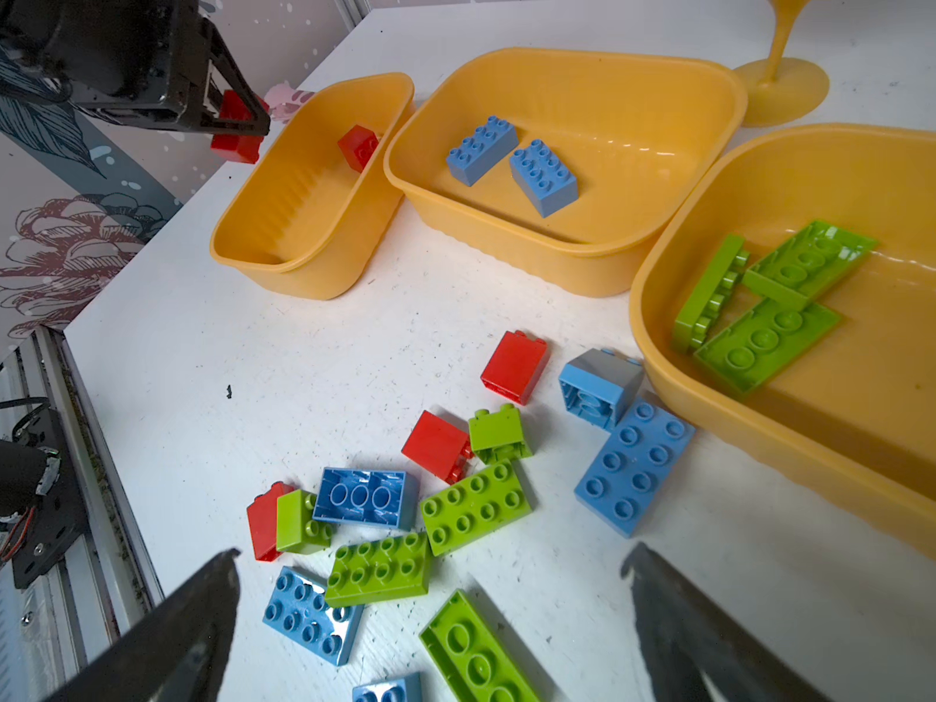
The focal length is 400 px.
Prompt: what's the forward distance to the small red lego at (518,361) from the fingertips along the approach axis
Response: Roughly 169mm.

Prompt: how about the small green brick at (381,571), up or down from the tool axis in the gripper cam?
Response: Down.

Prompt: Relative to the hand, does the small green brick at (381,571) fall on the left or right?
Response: Left.

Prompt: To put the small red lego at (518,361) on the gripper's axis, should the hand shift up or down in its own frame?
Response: Down.

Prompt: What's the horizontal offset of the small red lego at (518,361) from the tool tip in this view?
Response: Right: 57mm.

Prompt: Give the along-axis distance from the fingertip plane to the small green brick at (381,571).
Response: Roughly 88mm.

